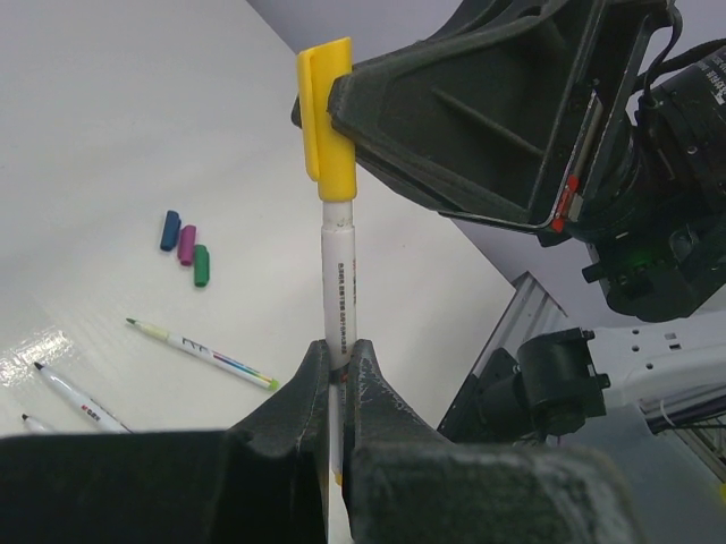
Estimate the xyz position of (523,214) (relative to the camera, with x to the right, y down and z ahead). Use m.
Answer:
(0.052, -0.021, 0.148)

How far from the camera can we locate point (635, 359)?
38.4cm

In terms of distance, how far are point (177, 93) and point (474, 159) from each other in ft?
1.615

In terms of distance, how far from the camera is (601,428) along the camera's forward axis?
0.606 metres

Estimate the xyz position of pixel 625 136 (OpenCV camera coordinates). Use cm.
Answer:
(10.8, -5.9, 18.4)

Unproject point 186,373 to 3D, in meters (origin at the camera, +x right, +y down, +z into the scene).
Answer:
(-0.148, 0.079, 0.357)

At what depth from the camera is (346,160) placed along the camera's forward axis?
0.118m

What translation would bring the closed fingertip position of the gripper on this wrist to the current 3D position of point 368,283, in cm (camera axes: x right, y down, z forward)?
(0.7, -1.5, 37.7)

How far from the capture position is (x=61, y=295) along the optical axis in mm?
336

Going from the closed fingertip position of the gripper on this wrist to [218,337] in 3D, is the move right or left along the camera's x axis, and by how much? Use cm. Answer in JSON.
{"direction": "left", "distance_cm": 12.4}

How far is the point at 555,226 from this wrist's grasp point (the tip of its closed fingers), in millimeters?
83

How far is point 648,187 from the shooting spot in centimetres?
21.8

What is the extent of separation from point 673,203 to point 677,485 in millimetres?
598

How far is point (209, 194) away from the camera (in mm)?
465

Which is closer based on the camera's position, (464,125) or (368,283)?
(464,125)

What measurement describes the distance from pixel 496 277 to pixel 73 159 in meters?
0.560

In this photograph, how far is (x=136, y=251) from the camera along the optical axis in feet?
1.274

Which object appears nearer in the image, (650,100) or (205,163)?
(650,100)

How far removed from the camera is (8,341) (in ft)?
0.993

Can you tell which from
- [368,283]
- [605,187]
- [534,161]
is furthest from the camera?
[368,283]

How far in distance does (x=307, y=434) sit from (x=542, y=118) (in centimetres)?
13.0

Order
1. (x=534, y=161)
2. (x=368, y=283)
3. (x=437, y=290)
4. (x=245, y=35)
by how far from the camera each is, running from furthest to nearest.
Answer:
(x=245, y=35), (x=437, y=290), (x=368, y=283), (x=534, y=161)

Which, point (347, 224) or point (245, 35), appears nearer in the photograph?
point (347, 224)

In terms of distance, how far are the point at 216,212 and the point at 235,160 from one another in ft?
0.287

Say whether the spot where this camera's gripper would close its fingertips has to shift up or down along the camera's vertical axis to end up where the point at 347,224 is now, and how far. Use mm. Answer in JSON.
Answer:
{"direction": "up", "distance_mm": 39}

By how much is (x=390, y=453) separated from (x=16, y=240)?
41.5cm

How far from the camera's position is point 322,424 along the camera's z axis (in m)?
0.083
